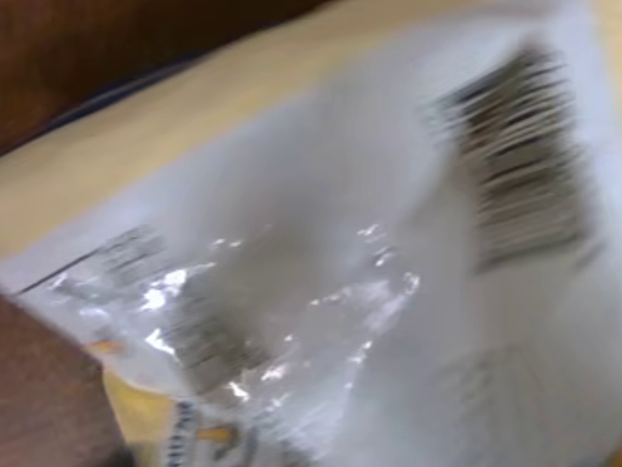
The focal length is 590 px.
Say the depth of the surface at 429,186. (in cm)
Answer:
9.0 cm or so.
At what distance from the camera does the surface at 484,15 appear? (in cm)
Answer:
Maybe 8.5 cm.
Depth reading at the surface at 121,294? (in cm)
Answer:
I'd estimate 9.4 cm.
